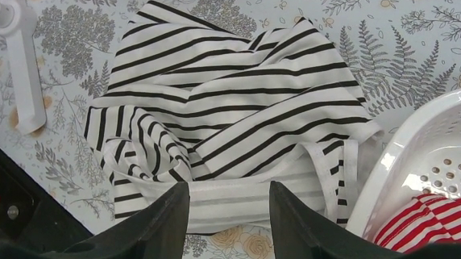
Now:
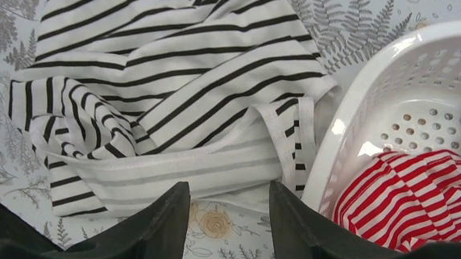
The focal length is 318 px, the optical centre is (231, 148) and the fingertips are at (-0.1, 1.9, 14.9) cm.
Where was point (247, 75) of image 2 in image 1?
[297, 116]
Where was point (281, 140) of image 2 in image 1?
[326, 177]
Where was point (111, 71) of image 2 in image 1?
[175, 103]
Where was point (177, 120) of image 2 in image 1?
[231, 151]
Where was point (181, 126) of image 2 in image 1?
[234, 156]
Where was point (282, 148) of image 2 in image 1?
[326, 185]
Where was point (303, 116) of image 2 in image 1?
[348, 157]
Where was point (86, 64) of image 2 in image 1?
[153, 96]
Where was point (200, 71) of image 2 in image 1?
[254, 108]
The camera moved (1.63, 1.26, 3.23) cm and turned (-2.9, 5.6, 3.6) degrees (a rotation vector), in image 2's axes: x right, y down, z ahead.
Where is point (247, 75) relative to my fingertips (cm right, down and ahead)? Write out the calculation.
Match in image 1: (297, 116)
Lens distortion: small
Corrected for the turn = (297, 116) rotated by (2.9, -5.6, -3.6) degrees = (263, 97)
Shift in y = 97 - 75 = 22 px
Pixels from centre = 97 - 148 = -51 px
Depth = (focal length * move down - pixels from centre * move ahead) / shift = (318 * 1.26 - (-51) * 3.23) / 22 = (400.68 - (-164.73)) / 22 = 565.41 / 22 = 25.7 cm
Right of the camera = (x - centre x) * depth / focal length = (247 - 231) * 25.7 / 318 = 1.3 cm
Down from the camera = (y - centre y) * depth / focal length = (75 - 148) * 25.7 / 318 = -5.9 cm
Offset = (right, down, depth) - fingertips = (1.3, -5.9, 25.7) - (-0.1, 1.9, 14.9) = (1.4, -7.8, 10.8) cm
Between the fingers? no
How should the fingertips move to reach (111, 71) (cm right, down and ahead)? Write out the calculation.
Match in image 1: (175, 103)
Lens distortion: small
Corrected for the turn = (175, 103) rotated by (2.9, -5.6, -3.6) degrees = (138, 90)
Shift in x = 138 - 111 = 27 px
Pixels from centre = 138 - 231 = -93 px
Depth = (focal length * move right - pixels from centre * move ahead) / shift = (318 * 1.63 - (-93) * 3.23) / 27 = (518.34 - (-300.39)) / 27 = 818.73 / 27 = 30.3 cm
Right of the camera = (x - centre x) * depth / focal length = (111 - 231) * 30.3 / 318 = -11.4 cm
Down from the camera = (y - centre y) * depth / focal length = (71 - 148) * 30.3 / 318 = -7.3 cm
Offset = (right, down, depth) - fingertips = (-11.4, -7.3, 30.3) - (-0.1, 1.9, 14.9) = (-11.3, -9.2, 15.4) cm
Between the fingers? no
